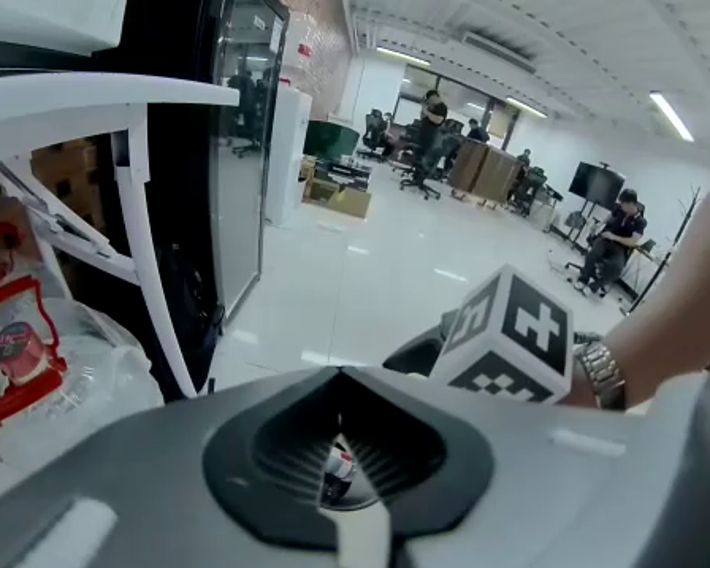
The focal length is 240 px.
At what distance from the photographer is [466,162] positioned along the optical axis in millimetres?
3305

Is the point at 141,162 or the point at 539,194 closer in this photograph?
the point at 141,162

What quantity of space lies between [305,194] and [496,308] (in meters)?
1.94

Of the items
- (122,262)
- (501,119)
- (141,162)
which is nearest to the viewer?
(141,162)

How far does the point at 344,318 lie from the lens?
1037 mm

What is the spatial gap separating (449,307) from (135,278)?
4.491 ft

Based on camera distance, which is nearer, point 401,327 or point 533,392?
point 533,392

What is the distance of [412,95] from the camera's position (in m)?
3.38

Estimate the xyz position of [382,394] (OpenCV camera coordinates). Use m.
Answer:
(0.011, 0.042, 0.088)

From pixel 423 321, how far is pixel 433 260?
0.67 metres

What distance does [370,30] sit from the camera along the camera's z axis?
8.960 ft

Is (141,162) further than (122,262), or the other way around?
(122,262)

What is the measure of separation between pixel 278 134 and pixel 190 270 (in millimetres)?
1000

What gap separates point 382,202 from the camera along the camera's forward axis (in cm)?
245.4

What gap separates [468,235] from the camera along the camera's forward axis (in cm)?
240.0

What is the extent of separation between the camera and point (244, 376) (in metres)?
0.70

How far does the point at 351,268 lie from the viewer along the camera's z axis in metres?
1.34

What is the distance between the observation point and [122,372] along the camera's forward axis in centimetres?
21.9

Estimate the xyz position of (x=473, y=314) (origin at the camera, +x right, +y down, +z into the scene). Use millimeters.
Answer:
(76, 21, 151)

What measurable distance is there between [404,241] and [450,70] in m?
3.73

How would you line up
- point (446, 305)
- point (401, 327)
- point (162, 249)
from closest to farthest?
point (162, 249) < point (401, 327) < point (446, 305)

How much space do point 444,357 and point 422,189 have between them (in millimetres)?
3504

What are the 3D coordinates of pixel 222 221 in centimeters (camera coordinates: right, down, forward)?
(-34.2, -15.7, 54.9)
